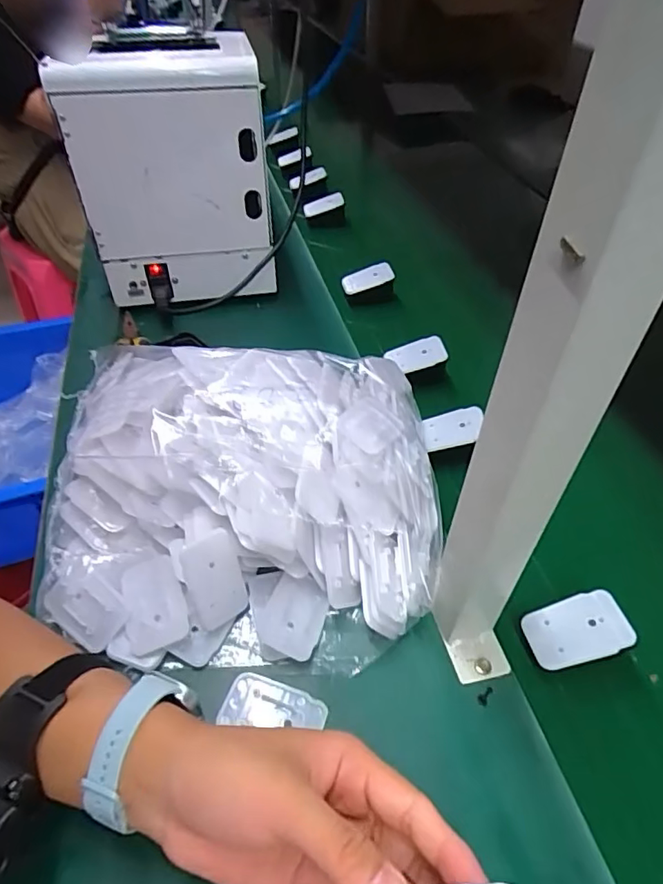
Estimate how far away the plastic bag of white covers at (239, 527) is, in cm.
44.8
